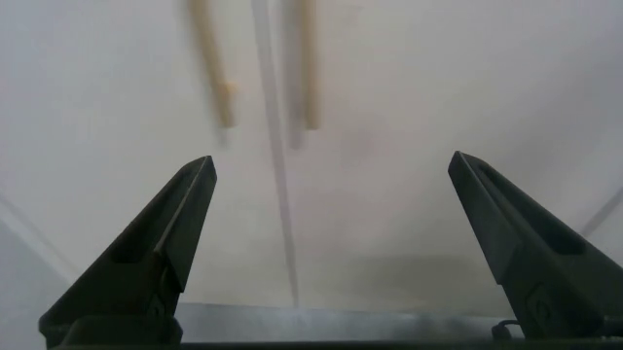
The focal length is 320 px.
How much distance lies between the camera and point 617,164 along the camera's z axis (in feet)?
1.123

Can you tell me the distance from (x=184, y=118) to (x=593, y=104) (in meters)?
0.396

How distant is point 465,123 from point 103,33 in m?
0.341

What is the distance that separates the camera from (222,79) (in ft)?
0.964

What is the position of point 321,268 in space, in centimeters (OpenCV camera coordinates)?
(1.8, 15.2, 53.8)

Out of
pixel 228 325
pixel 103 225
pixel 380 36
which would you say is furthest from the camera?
pixel 228 325

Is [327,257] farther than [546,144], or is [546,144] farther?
[327,257]

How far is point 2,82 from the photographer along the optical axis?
1.006 ft

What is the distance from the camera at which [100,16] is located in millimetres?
256

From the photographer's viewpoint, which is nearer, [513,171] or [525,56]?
[525,56]

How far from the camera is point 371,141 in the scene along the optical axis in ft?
1.106

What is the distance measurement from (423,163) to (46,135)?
42.7 centimetres

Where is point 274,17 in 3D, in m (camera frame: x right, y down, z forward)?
(-0.029, -0.128, 0.251)

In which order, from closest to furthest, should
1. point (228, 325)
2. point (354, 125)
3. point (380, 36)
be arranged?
point (380, 36) → point (354, 125) → point (228, 325)

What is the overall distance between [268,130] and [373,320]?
2.030 ft

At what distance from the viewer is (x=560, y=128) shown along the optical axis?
31.4cm

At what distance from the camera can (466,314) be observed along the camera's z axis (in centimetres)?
63.5

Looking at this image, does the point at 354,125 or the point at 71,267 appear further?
the point at 71,267

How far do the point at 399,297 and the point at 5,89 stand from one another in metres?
0.632

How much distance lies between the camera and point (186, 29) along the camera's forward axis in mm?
261

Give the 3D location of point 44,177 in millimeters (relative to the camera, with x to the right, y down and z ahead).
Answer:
(-344, -2, 404)

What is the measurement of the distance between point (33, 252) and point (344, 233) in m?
0.533

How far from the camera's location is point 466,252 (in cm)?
47.6
